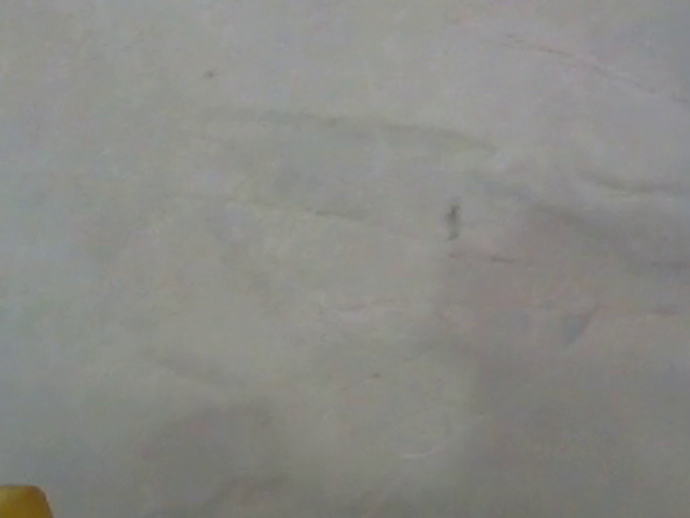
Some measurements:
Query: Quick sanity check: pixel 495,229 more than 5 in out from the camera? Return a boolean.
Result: True
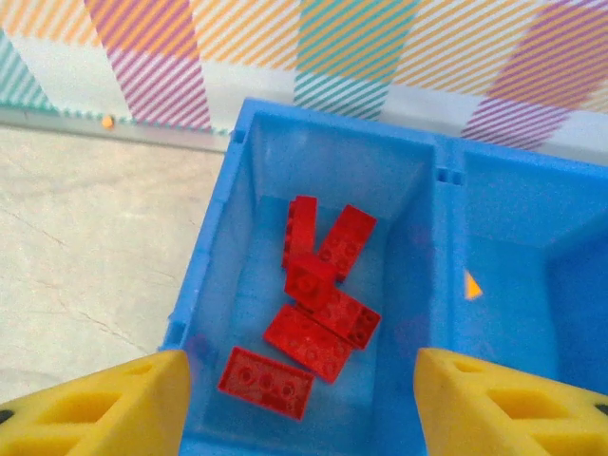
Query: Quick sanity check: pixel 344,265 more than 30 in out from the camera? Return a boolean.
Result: False
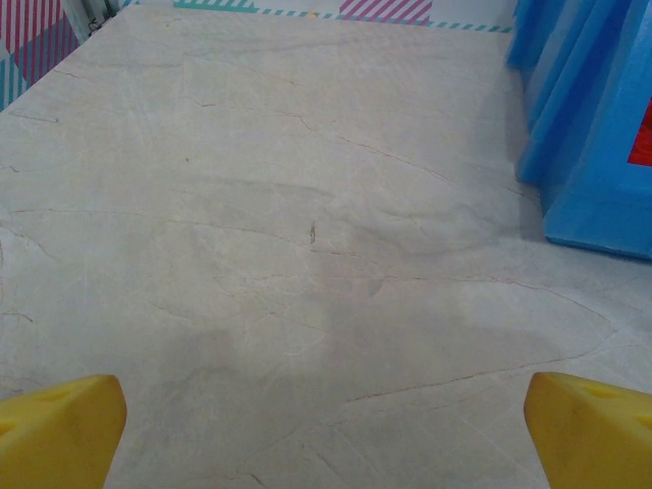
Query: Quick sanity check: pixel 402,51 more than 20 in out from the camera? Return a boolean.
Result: False
